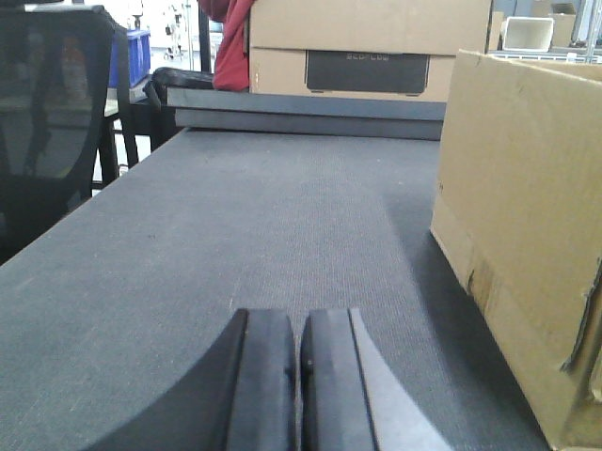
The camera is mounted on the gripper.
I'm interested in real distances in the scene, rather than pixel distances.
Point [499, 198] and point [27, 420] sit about 34 cm from each other.
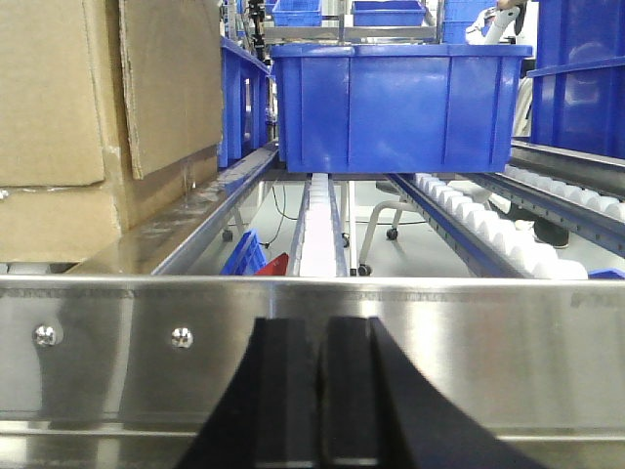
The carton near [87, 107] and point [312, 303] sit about 18 cm from each other.
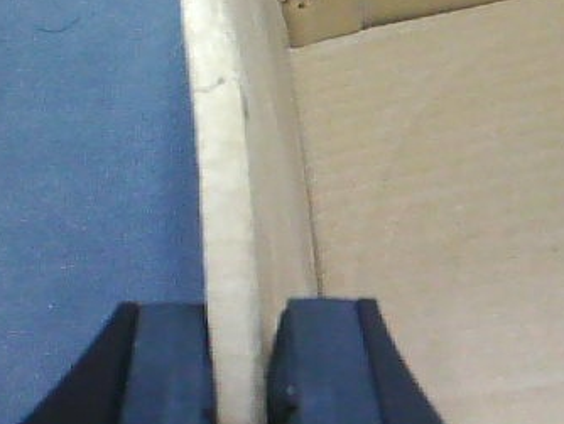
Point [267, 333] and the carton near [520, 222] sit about 22 cm from each other.
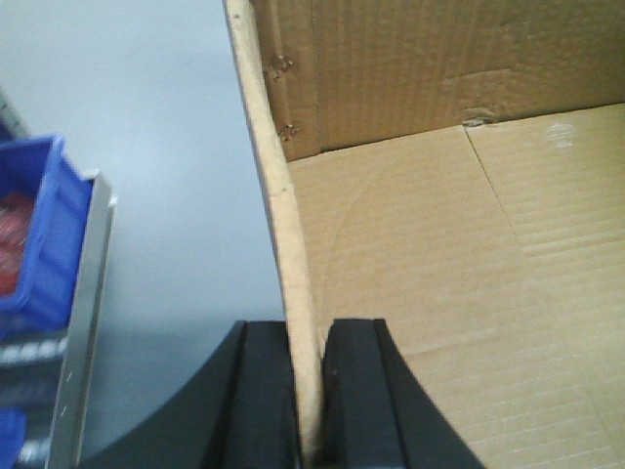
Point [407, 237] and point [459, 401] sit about 10 cm from each other.
